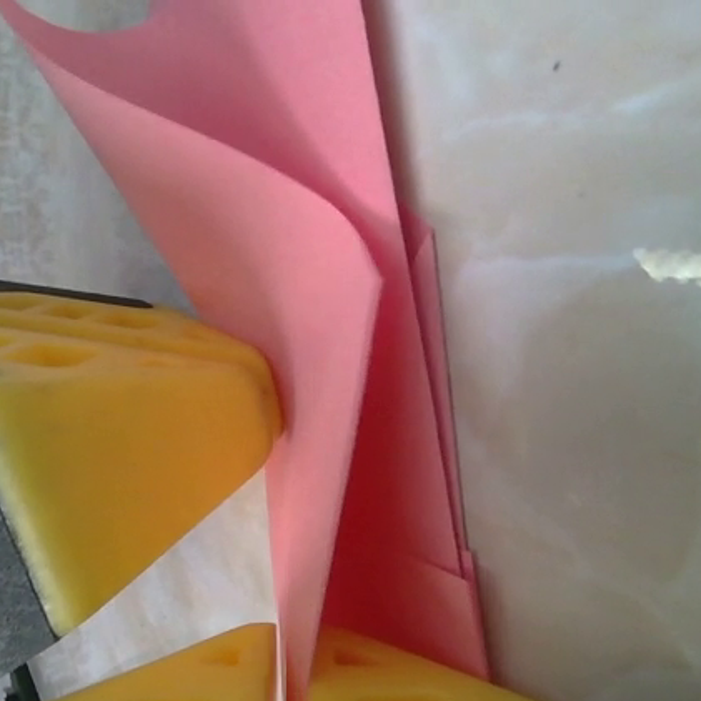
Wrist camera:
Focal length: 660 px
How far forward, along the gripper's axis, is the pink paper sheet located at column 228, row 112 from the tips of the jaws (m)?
0.047 m
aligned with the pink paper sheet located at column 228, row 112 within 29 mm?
nope
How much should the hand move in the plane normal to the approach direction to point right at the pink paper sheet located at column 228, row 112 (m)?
0.010 m to the left, 0.069 m up
